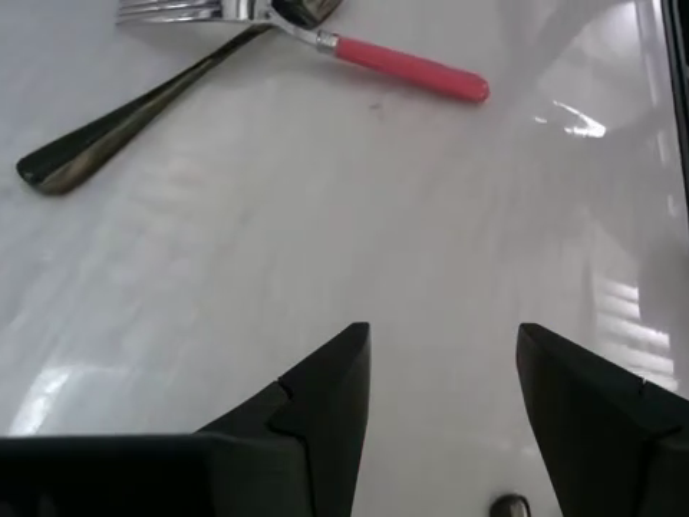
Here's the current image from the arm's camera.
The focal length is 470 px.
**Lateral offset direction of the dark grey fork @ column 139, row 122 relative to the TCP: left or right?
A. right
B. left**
B

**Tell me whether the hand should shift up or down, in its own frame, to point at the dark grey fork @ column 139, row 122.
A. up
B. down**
A

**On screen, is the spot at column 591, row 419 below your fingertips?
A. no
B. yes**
B

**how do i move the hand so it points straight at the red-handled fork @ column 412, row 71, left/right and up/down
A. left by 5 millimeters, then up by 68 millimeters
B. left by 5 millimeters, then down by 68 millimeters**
A

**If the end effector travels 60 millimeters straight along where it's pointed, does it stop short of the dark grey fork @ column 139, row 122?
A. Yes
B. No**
A

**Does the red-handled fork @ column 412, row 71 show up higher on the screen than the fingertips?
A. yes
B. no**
A

